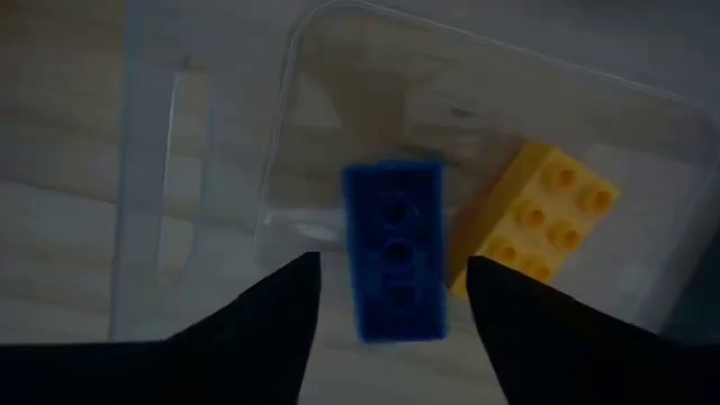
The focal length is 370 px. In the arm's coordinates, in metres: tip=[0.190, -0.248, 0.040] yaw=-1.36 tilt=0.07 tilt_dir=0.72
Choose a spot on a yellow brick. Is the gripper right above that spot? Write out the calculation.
Yellow brick: at (523, 228)
Where the gripper would land: (395, 239)
Offset right in the picture ~ 0.046 m
Offset up in the picture ~ 0.004 m
Picture right, in the arm's axes = (cos(yaw), sin(yaw)) = (cos(-1.36), sin(-1.36)) = (0.209, -0.978)
Picture up, in the arm's axes = (-sin(yaw), cos(yaw)) = (0.978, 0.209)
Move = offset right * picture right + offset up * picture up = 0.046 * (0.209, -0.978) + 0.004 * (0.978, 0.209) = (0.014, -0.044) m
Target = tip + move = (0.190, -0.248) + (0.014, -0.044) = (0.204, -0.292) m
Length of the move = sqrt(0.014**2 + (-0.044)**2) = 0.046 m
Lined up (within 0.02 m)? 0.046 >= 0.02, so no
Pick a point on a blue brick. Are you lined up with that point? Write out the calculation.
Blue brick: at (394, 189)
Where the gripper would land: (395, 239)
Offset right in the picture ~ -0.001 m
Offset up in the picture ~ 0.018 m
Picture right, in the arm's axes = (cos(yaw), sin(yaw)) = (cos(-1.36), sin(-1.36)) = (0.209, -0.978)
Picture up, in the arm's axes = (-sin(yaw), cos(yaw)) = (0.978, 0.209)
Move = offset right * picture right + offset up * picture up = -0.001 * (0.209, -0.978) + 0.018 * (0.978, 0.209) = (0.017, 0.005) m
Target = tip + move = (0.190, -0.248) + (0.017, 0.005) = (0.207, -0.243) m
Length of the move = sqrt(0.017**2 + 0.005**2) = 0.018 m
Lined up (within 0.02 m)? 0.018 < 0.02, so yes
